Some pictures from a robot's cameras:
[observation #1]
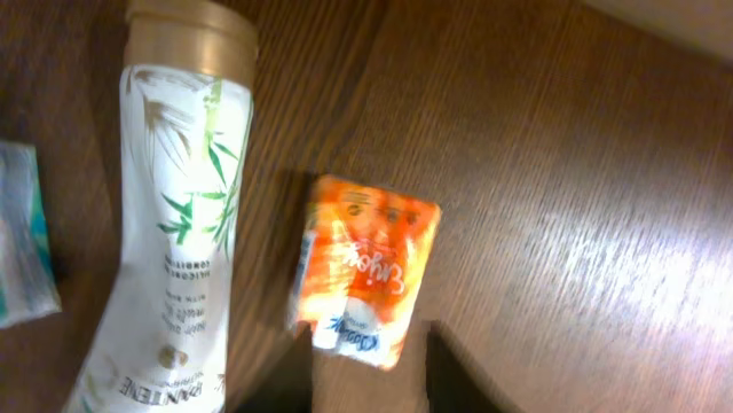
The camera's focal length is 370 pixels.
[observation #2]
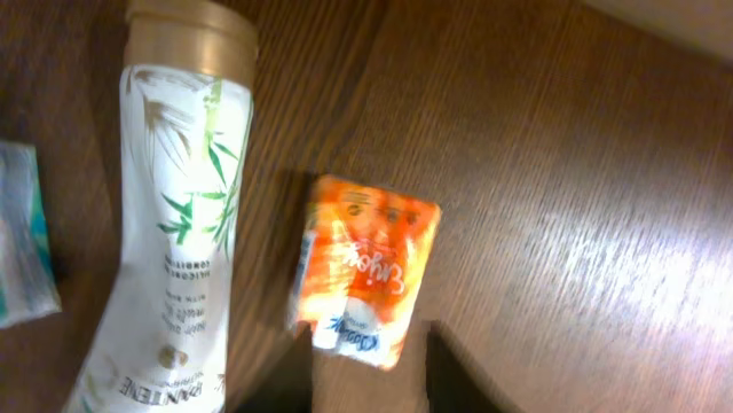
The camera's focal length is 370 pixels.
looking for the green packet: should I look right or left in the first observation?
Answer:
left
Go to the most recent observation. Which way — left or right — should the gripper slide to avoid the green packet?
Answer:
right
